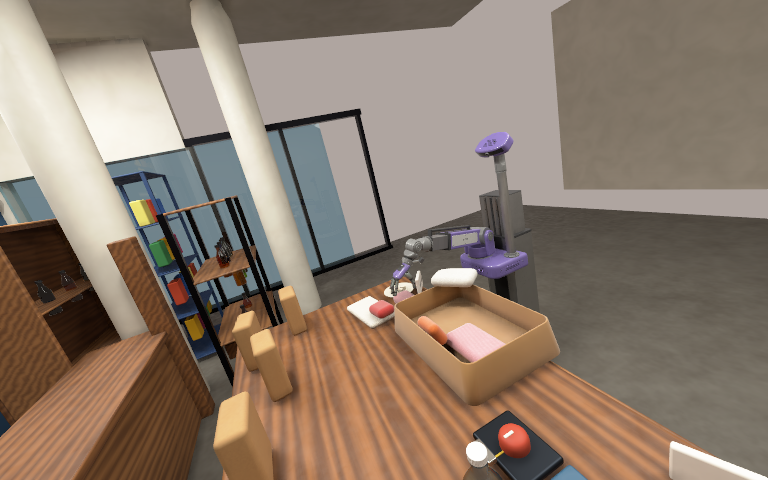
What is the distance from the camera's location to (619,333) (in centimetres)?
211.3

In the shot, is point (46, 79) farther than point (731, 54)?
No

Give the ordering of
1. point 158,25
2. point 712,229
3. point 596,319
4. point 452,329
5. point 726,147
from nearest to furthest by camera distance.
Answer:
1. point 452,329
2. point 596,319
3. point 158,25
4. point 712,229
5. point 726,147

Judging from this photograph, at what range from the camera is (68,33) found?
280.0 centimetres

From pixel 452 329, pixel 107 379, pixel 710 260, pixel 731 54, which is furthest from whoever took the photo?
pixel 731 54

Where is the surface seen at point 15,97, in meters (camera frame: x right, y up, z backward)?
(-2.168, 0.839, -1.742)

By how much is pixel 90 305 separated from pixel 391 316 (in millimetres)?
3186

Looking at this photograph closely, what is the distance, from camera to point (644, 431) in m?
0.709

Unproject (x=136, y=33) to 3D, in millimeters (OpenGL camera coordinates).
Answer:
(-2550, 2128, -3051)

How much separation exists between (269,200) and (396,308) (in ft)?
7.957

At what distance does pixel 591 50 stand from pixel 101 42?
7.068 metres

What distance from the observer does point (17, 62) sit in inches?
68.20

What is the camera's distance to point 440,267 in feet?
13.126

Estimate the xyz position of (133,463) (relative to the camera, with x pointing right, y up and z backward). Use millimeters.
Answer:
(-1172, -1046, -1385)

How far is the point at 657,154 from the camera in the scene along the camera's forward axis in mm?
4877

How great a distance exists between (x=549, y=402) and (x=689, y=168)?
5.875m

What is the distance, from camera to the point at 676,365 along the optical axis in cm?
176.4

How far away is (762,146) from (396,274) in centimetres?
561.3

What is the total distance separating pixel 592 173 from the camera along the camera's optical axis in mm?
5896

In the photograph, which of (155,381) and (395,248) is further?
(395,248)

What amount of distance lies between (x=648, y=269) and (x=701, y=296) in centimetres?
54.4

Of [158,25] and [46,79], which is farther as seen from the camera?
[158,25]

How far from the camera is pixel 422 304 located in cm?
140.3
